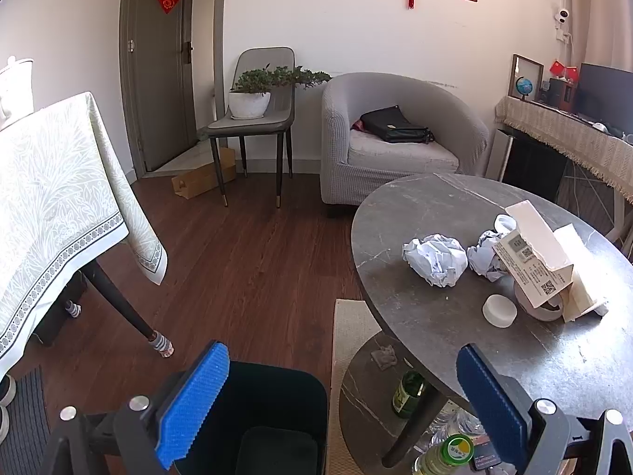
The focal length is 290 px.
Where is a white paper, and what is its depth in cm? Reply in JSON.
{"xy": [440, 258], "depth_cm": 23.3}
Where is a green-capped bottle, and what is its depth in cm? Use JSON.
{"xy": [442, 458], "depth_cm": 31.5}
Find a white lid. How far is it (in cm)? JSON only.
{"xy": [500, 311], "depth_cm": 21.3}
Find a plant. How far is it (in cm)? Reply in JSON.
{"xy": [253, 81], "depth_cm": 107.3}
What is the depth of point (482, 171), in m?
1.69
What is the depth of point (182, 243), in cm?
115.9
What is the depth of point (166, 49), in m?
1.57
